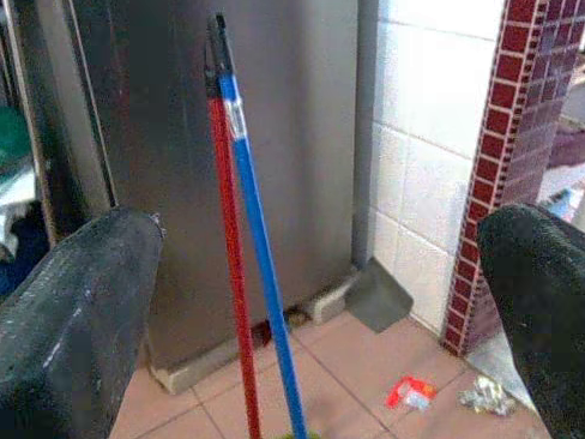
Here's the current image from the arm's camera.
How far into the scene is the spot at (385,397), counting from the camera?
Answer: 1100 millimetres
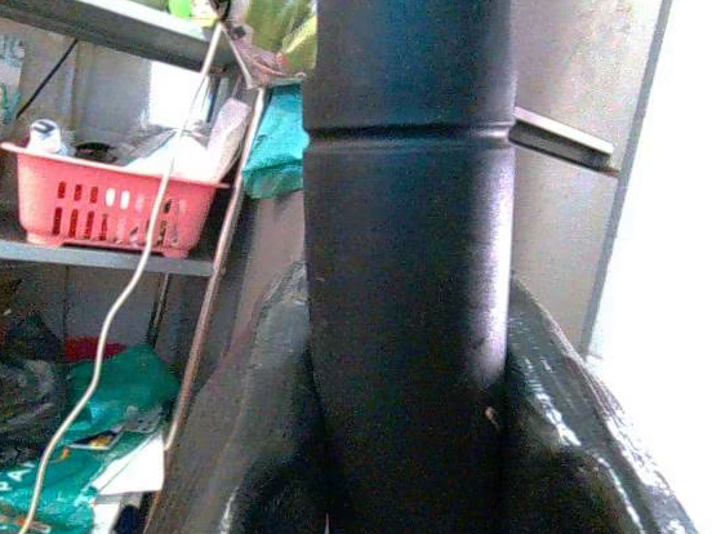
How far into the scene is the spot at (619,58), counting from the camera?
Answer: 960 millimetres
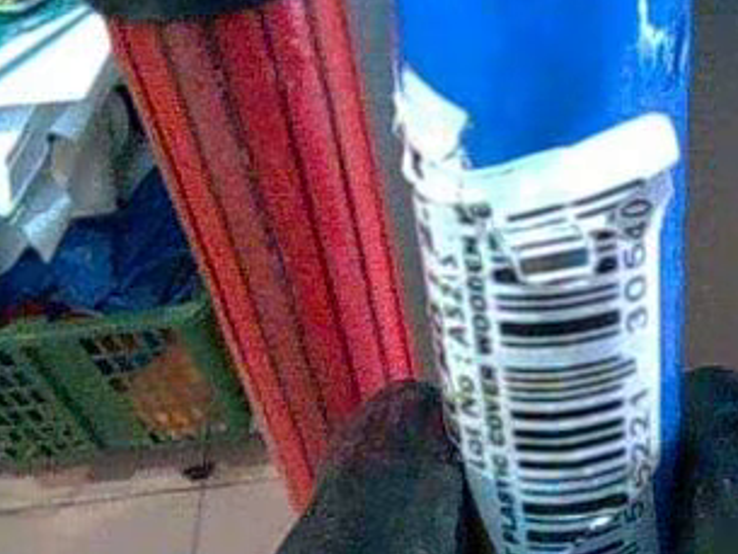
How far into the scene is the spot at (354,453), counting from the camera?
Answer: 77 millimetres
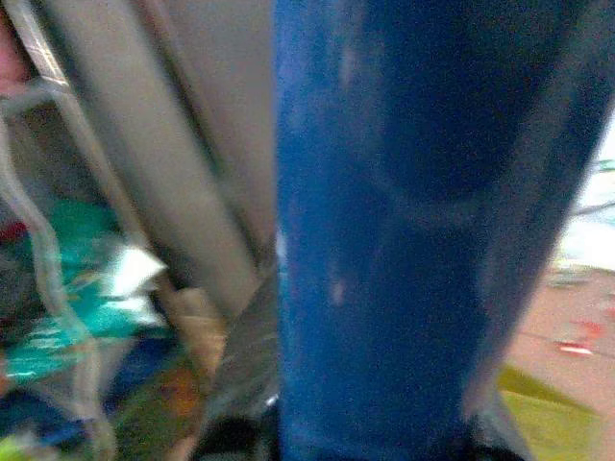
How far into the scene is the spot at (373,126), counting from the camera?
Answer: 45 millimetres
